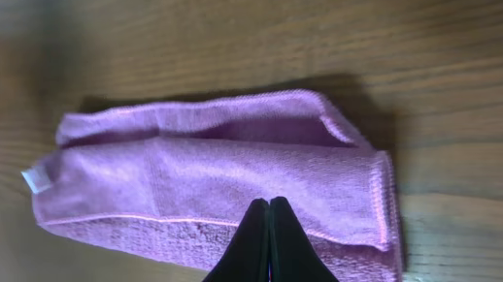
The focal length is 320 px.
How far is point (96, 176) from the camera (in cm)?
25.8
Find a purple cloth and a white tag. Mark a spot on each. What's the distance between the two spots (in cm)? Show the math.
Purple cloth: pixel (161, 167), depth ≈ 22.7 cm
White tag: pixel (36, 175), depth ≈ 27.3 cm
Gap in the image plane ≈ 12.7 cm
Depth gap = 27.3 − 22.7 = 4.6 cm
Straight-line distance = √(gap in the image plane² + depth gap²) = √(12.7² + 4.6²) = 13.5 cm
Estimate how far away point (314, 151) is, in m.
0.177
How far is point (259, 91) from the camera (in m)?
0.207
